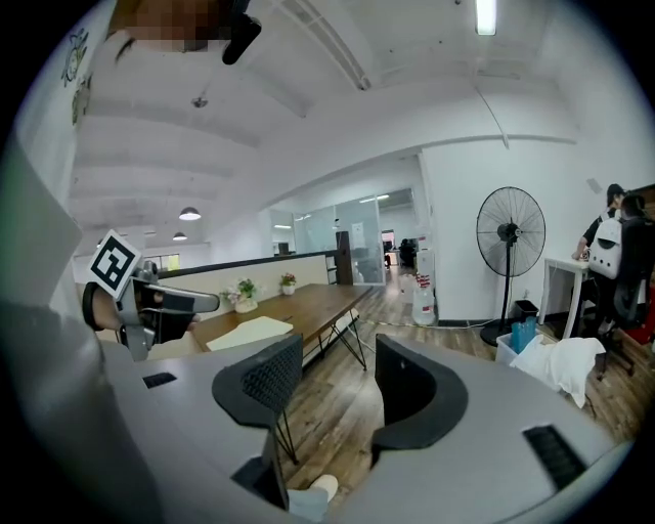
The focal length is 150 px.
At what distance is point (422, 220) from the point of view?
3.168 metres

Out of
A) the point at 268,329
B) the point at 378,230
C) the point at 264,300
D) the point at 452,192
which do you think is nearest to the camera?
the point at 268,329

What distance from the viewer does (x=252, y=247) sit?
3675mm

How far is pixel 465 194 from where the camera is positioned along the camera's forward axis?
4.193ft

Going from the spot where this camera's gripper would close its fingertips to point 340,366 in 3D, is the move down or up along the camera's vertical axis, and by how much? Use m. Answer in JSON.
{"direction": "down", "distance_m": 0.882}

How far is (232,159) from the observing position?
306.2cm

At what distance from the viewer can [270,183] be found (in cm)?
293.3

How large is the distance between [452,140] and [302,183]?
224.7cm

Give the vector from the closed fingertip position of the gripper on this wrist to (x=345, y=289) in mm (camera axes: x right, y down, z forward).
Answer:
(82, 157, 996)

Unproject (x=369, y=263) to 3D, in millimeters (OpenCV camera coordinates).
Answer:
(924, 91, 4030)

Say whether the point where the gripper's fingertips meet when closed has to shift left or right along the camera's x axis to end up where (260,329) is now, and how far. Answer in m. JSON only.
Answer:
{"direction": "left", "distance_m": 0.289}

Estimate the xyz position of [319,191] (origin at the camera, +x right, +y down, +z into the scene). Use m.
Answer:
(-0.473, -2.110, 4.524)

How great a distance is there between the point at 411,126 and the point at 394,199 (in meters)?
2.542

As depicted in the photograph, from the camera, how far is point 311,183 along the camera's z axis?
7.993 feet

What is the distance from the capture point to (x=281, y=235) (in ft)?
14.848

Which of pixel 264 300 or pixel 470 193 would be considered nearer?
pixel 264 300

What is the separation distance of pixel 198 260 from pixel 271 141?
447.3 centimetres

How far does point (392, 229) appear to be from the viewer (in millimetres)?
4267

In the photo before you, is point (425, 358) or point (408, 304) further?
point (408, 304)

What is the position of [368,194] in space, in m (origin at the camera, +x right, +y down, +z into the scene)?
(0.885, -1.709, 3.822)

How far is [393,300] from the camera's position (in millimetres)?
2652

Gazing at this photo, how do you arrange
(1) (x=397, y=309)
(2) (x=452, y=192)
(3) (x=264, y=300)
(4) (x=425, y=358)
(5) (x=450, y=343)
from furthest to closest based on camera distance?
(1) (x=397, y=309), (2) (x=452, y=192), (5) (x=450, y=343), (3) (x=264, y=300), (4) (x=425, y=358)

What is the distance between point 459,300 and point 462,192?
3.859ft

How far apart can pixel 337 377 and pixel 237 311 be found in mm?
921

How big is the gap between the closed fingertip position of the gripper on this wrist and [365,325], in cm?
198.4

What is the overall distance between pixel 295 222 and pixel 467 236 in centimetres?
462.4

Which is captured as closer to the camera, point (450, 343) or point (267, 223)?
point (450, 343)
